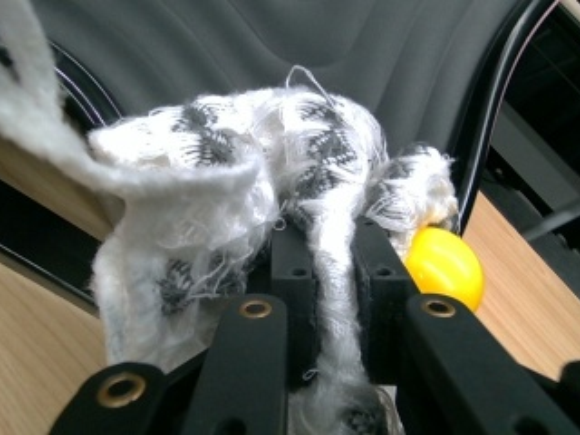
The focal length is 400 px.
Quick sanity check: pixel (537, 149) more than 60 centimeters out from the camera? Yes.
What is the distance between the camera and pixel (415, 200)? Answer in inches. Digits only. 4.4
